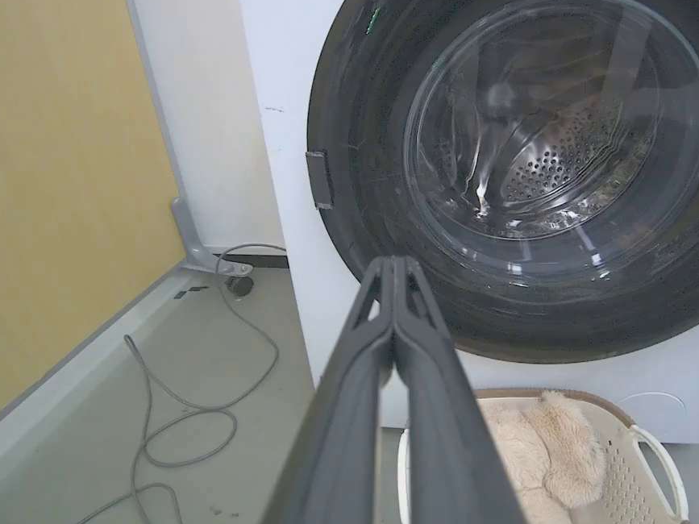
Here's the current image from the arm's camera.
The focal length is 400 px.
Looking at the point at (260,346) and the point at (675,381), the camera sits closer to the point at (675,381).
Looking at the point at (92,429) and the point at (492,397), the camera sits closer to the point at (492,397).
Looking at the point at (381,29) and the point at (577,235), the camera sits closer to the point at (381,29).
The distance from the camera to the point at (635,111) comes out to 36.8 cm.
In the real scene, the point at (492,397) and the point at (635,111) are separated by 40.0 cm, point to point.
